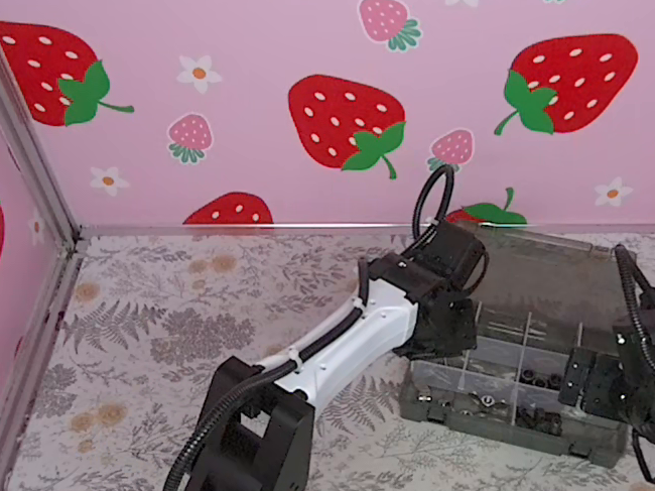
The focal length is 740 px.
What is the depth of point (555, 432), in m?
0.978
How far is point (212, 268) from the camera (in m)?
1.188
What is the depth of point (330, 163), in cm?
117.1
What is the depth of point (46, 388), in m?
1.048
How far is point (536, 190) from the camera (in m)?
1.214
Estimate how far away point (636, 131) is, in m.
1.132
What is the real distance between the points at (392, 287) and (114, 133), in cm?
61.4
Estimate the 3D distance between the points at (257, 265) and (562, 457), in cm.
55.8
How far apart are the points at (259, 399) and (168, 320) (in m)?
0.535
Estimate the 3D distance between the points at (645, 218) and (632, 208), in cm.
4.8
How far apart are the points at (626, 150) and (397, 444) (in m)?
0.591
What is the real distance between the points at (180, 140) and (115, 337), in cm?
31.7
